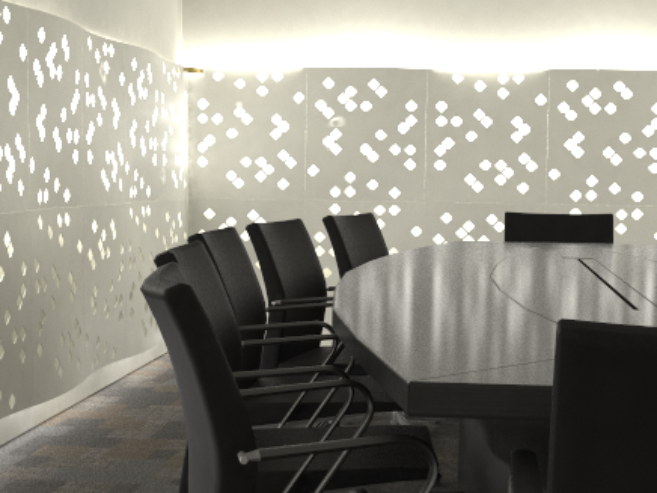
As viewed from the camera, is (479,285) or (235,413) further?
(479,285)

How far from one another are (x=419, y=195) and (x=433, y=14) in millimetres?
907

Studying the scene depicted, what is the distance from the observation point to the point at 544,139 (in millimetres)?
6563

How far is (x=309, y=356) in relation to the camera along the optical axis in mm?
3762

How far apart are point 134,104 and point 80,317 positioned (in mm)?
1137

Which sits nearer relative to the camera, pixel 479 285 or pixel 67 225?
pixel 479 285

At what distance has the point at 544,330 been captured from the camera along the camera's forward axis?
2.06 metres

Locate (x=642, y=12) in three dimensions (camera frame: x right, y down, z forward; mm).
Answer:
(1544, -1144, 6618)

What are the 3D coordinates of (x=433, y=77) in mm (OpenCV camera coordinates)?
(515, -825, 6613)

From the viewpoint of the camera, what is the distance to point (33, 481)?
3.83m

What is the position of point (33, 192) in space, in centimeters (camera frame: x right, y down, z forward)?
(-98, -18, 447)

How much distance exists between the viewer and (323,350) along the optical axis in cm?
389

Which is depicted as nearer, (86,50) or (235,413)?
(235,413)

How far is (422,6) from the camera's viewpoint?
6.73 meters

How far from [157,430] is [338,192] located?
2.49 metres

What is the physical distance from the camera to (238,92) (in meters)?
6.74

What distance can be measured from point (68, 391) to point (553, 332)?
304 cm

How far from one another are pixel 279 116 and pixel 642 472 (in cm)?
563

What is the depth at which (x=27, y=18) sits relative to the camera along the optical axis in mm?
4386

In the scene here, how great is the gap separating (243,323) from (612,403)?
6.52ft

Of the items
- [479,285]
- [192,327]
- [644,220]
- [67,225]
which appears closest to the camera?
[192,327]

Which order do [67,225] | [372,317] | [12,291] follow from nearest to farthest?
[372,317], [12,291], [67,225]

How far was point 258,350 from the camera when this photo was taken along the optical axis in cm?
338
